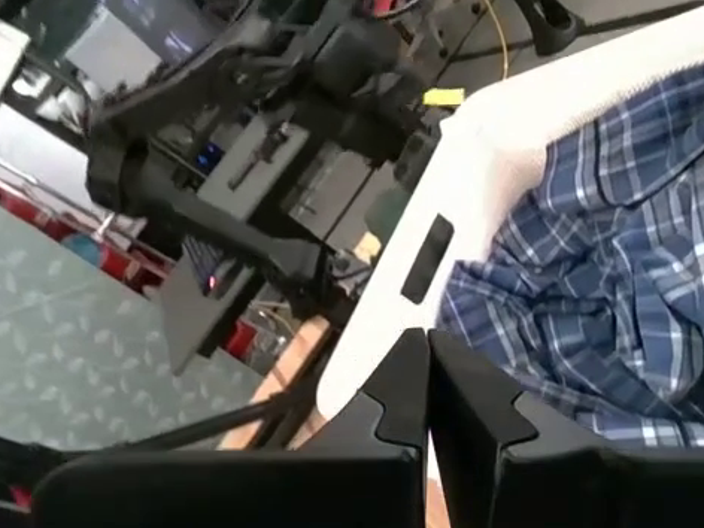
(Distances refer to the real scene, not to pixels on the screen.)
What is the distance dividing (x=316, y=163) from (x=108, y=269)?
142.1 cm

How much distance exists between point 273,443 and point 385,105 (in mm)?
523

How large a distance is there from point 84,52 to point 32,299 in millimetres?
1636

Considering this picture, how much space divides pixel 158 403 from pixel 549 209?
2200 mm

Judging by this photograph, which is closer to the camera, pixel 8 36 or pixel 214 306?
pixel 214 306

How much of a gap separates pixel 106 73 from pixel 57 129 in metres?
0.437

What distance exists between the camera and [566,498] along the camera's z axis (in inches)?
1.66

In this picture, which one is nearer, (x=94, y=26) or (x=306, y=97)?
(x=306, y=97)

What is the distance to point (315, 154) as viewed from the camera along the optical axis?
1088 millimetres

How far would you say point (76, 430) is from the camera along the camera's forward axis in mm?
2093

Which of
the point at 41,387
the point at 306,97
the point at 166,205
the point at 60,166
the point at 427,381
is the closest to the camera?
the point at 427,381

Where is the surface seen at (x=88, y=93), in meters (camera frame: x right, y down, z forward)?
(-1.623, -1.059, 3.127)

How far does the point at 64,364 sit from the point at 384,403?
2349 mm

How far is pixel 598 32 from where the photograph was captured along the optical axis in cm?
214.1

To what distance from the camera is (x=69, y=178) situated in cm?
274.1

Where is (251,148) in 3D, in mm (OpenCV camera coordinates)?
(-258, -301, 1288)

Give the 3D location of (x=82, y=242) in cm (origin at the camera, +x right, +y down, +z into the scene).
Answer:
(-114.6, -9.2, 215.9)

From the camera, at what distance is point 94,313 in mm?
2092

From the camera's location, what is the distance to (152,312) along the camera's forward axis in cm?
217.1

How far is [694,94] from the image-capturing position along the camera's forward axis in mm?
290

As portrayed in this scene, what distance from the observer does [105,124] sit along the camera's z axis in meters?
0.523

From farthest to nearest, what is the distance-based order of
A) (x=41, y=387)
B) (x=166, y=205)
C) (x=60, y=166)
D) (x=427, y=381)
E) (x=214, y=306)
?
(x=60, y=166), (x=41, y=387), (x=214, y=306), (x=166, y=205), (x=427, y=381)
